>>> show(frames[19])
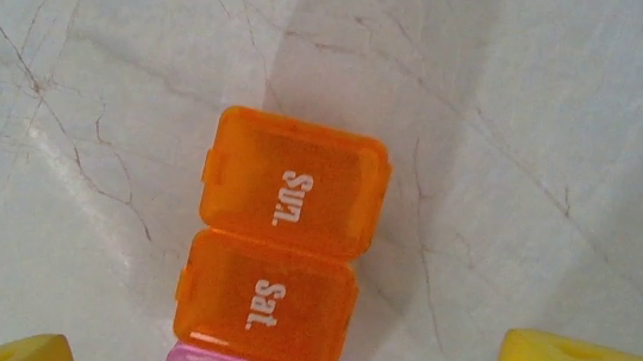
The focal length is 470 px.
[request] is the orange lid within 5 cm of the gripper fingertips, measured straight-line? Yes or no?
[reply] Yes.
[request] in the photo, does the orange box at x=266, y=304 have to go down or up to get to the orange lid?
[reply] Up.
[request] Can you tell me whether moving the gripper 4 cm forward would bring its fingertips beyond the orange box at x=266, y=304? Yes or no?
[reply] Yes.
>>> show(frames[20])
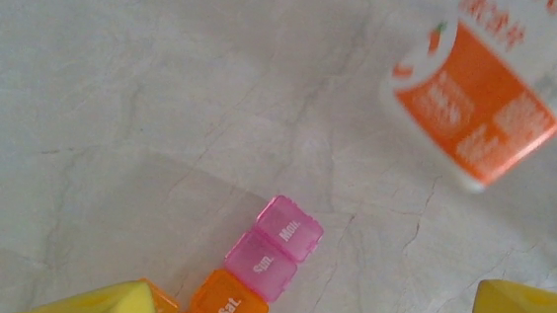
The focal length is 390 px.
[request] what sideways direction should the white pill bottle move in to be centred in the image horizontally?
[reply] Left.
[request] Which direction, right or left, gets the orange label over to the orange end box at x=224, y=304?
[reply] Left.
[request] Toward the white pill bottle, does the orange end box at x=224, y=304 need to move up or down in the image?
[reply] Up.
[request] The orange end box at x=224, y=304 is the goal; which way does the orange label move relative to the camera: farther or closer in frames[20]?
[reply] Farther.
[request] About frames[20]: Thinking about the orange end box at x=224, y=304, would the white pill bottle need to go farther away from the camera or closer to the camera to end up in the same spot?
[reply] Farther.
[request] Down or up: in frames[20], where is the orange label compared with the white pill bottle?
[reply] Down.
